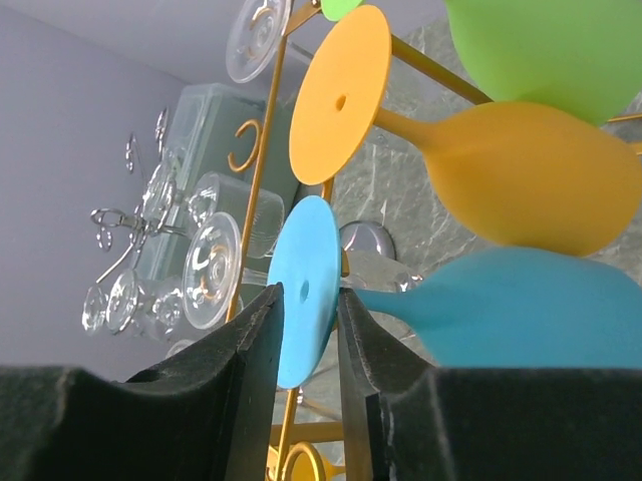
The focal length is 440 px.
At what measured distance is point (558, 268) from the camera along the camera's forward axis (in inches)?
8.02

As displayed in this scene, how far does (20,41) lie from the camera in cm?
82.3

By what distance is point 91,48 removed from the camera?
2.929ft

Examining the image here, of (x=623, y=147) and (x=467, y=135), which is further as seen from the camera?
(x=623, y=147)

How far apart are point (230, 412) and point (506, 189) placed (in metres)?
0.179

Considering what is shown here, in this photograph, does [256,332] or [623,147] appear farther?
[623,147]

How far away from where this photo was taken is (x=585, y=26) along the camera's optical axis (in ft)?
0.694

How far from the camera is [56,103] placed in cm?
85.7

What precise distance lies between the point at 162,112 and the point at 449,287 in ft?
3.058

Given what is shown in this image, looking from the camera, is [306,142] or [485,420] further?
[306,142]

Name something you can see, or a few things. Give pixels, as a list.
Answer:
- matte blue glass (535, 312)

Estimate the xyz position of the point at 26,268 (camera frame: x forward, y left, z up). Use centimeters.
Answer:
(83.0, 56.2, -5.3)

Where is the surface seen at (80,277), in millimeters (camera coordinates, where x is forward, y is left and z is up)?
(883, 487, -74)

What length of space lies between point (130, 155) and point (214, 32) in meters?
0.329

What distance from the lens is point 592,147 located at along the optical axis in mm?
211

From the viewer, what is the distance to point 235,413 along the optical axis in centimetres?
7.2

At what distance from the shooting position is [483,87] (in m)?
0.240

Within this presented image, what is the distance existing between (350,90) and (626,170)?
0.153m
